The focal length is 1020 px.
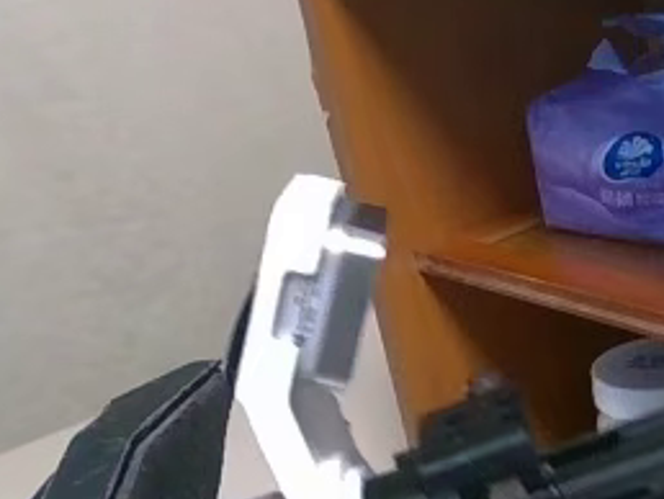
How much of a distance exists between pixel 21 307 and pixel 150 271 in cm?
11.0

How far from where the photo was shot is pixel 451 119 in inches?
17.98

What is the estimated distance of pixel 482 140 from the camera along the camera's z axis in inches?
18.31

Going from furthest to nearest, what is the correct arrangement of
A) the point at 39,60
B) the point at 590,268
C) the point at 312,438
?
the point at 39,60
the point at 590,268
the point at 312,438

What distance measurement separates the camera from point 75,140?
83.8 cm

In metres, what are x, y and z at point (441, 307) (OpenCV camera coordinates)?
(0.051, 0.027, 0.462)

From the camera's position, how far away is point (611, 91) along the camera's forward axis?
0.396 metres

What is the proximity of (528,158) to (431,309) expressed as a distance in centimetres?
8.7

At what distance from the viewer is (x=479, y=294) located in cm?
46.8

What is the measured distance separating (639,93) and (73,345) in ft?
1.975

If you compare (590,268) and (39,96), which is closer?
(590,268)

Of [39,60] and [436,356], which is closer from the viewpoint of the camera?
[436,356]

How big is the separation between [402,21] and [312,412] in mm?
244

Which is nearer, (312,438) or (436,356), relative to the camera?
(312,438)

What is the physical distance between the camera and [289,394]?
23.7cm

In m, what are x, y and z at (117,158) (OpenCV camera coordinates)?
(-0.178, -0.075, 0.851)

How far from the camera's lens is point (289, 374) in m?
0.236

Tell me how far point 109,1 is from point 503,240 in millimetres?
506

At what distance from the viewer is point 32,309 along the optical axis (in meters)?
0.846

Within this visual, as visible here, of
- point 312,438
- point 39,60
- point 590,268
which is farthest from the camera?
point 39,60

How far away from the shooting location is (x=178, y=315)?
35.11 inches

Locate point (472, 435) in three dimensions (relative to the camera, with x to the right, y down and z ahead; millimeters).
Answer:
(34, 45, 240)

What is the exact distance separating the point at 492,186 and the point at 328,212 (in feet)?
0.829
